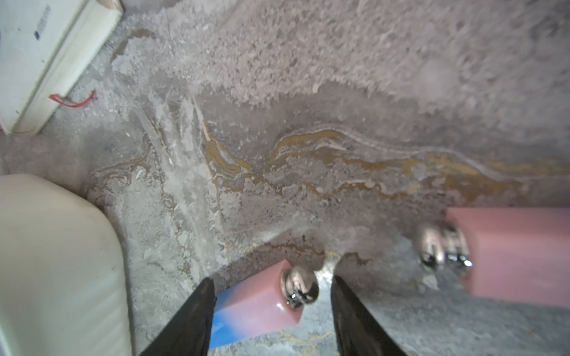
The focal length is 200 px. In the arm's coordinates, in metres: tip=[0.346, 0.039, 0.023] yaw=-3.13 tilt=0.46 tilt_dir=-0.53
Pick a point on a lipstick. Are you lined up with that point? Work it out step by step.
Lipstick: at (261, 302)
Going straight down, the gripper lands at: (275, 288)
Error right in the image ≈ -0.003 m
Error up in the image ≈ -0.002 m
Image right, in the arm's axes = (cos(yaw), sin(yaw)) = (cos(-3.13), sin(-3.13)) = (-1.000, -0.012)
Image up, in the arm's axes = (-sin(yaw), cos(yaw)) = (0.012, -1.000)
Move = error right × image right + error up × image up = -0.003 × (-1.000, -0.012) + (-0.002) × (0.012, -1.000) = (0.003, 0.002) m
Target = tip + move = (0.346, 0.039) + (0.003, 0.002) = (0.349, 0.041) m
Distance to move = √(0.003² + 0.002²) = 0.004 m
Lined up (within 0.02 m)? 0.004 < 0.02, so yes
